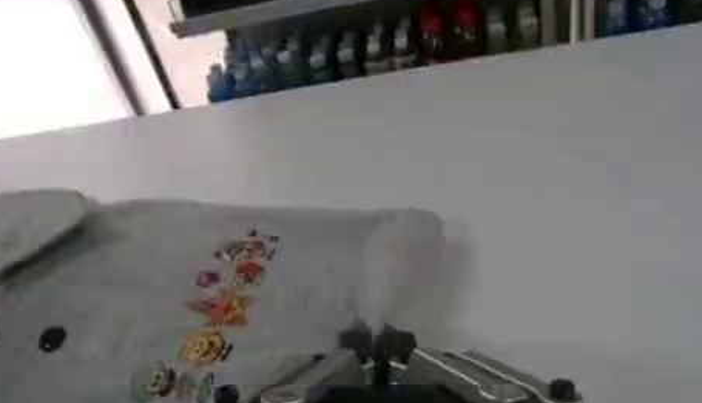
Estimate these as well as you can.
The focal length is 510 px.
How much more depth does the spot at pixel (153, 53) have than the spot at pixel (426, 338)? Give it in centimeters.
Just about 105.4 centimeters.
The spot at pixel (548, 253) is it farther from camera than the spot at pixel (593, 312)?
yes
Depth to the spot at pixel (42, 28), please. Give it in centimeters.
About 215.1 centimeters.
How do the spot at pixel (139, 50) and the spot at pixel (543, 149) compare, which is closer to the camera?
The spot at pixel (543, 149), I think.
